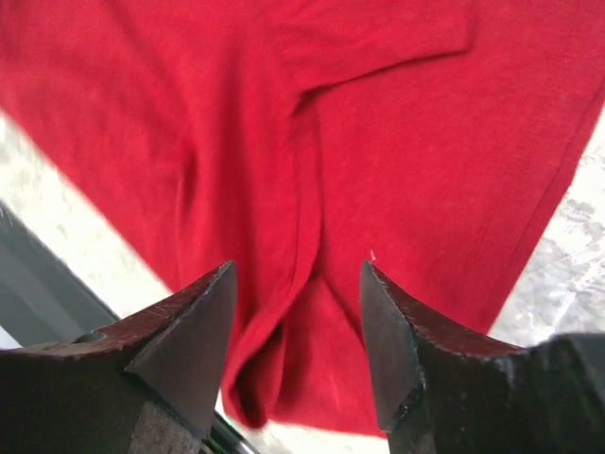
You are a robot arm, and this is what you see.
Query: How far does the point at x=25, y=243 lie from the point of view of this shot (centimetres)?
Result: 34.9
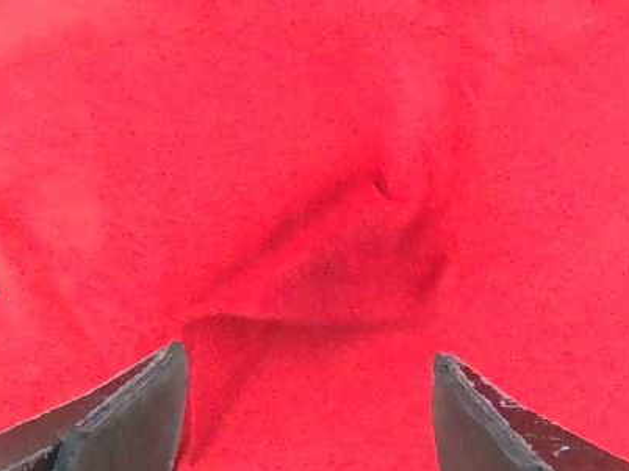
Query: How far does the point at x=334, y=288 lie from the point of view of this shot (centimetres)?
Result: 25.1
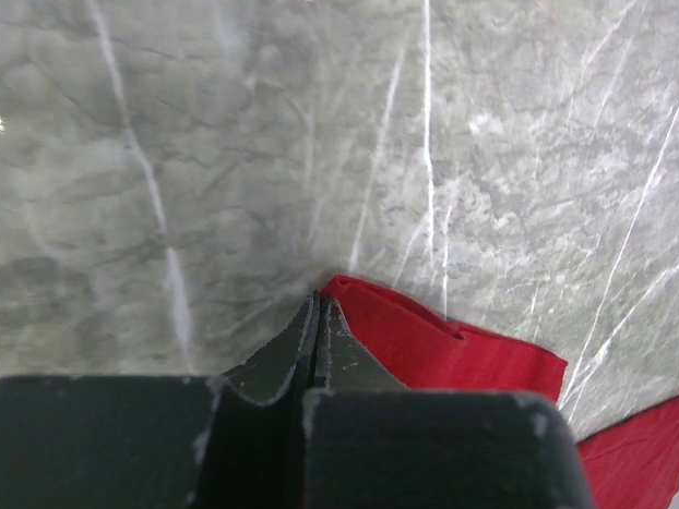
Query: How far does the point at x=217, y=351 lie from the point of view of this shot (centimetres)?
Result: 14.0
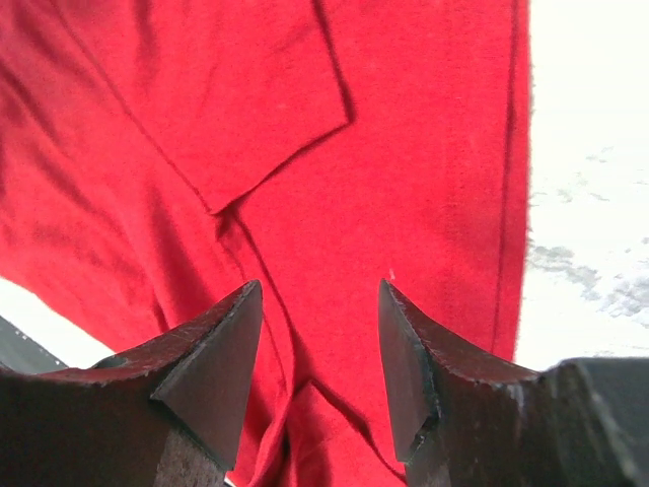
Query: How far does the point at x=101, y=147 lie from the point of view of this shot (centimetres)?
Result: 26.9
